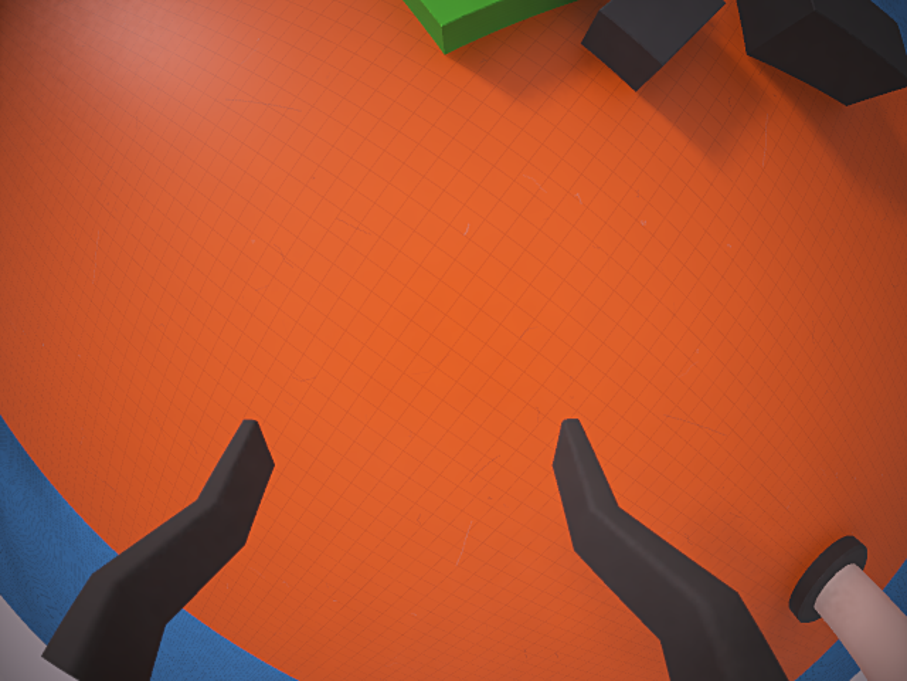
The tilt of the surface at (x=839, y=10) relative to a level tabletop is 0 degrees.
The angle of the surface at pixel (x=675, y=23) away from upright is 90 degrees.
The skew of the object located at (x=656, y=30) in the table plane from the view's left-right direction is 48 degrees.
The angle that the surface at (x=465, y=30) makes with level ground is 90 degrees.
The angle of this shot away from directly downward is 11 degrees.
